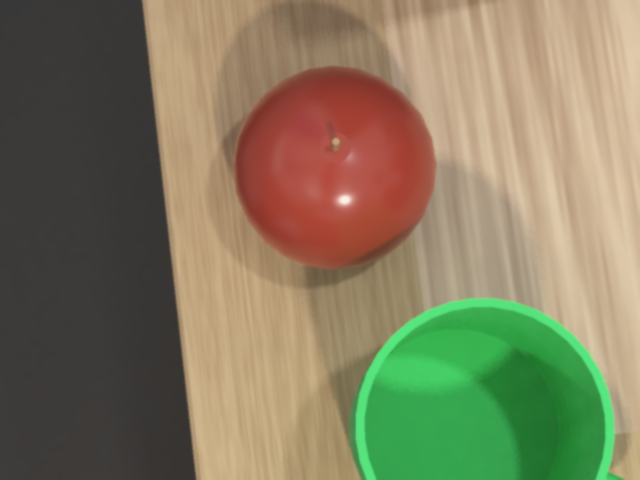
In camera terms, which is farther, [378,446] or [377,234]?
[378,446]

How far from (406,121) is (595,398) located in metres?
0.124

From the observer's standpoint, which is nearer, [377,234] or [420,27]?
[377,234]

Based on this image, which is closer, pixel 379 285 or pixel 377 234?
pixel 377 234

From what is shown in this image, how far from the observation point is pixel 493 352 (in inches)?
21.70

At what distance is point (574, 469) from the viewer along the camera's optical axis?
496 mm

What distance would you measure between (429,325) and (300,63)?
13.9 cm

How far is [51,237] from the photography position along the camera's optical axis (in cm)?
125.1

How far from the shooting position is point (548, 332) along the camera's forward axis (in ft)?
1.547

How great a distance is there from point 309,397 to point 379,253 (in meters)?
0.075

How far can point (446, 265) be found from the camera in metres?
0.561

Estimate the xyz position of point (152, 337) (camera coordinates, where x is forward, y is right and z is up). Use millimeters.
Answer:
(1237, -154, -90)

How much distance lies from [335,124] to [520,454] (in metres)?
0.159

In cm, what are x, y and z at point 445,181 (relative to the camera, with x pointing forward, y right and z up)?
(56.6, 5.3, 2.5)

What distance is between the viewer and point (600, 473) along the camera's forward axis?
45.3cm

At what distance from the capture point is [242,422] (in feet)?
1.808

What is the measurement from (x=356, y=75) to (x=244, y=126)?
0.156 ft

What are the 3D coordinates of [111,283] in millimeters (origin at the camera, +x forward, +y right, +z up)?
(1244, -193, -40)

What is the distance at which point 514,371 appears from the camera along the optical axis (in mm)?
550

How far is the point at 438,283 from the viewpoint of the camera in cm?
56.0

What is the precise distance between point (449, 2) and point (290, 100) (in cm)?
11.2
